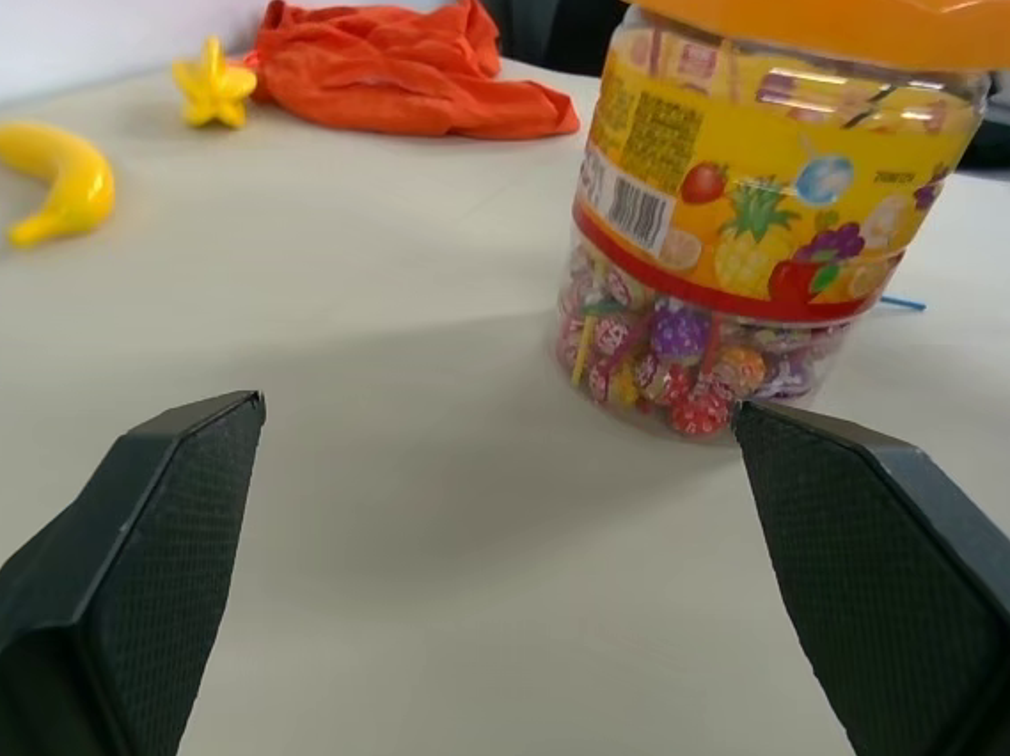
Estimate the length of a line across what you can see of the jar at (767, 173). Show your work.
Actual size ~ 12.4 cm
Edges: (589, 134), (928, 210)
Size in pixels = sqrt((928 - 589)**2 + (210 - 134)**2) = 347 px
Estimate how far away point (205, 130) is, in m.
0.602
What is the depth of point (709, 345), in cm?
27.1
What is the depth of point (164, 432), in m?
0.076
